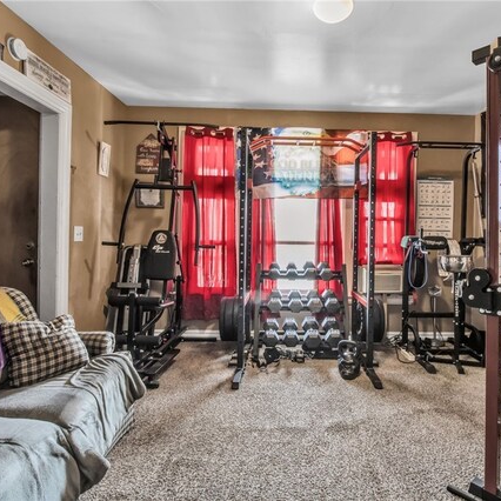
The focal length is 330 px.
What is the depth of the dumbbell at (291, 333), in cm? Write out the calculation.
Edge pixels: (290, 318), (290, 347)
True size ≈ 26.6 cm
Size in the image = 347 - 318 = 29 px
Depth = focal length * true size / size in the image = 330 * 26.6 / 29 = 302.7 cm
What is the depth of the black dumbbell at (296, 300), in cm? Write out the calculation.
Edge pixels: (296, 290), (296, 312)
True size ≈ 22.2 cm
Size in the image = 312 - 290 = 22 px
Depth = focal length * true size / size in the image = 330 * 22.2 / 22 = 333.0 cm
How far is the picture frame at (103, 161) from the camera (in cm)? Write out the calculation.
Edge pixels: (105, 142), (103, 176)
True size ≈ 35.6 cm
Size in the image = sqrt((105 - 103)^2 + (176 - 142)^2) = 34 px
Depth = focal length * true size / size in the image = 330 * 35.6 / 34 = 345.5 cm
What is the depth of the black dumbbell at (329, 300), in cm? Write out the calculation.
Edge pixels: (328, 289), (333, 313)
True size ≈ 24.7 cm
Size in the image = sqrt((333 - 328)^2 + (313 - 289)^2) = 25 px
Depth = focal length * true size / size in the image = 330 * 24.7 / 25 = 326.0 cm
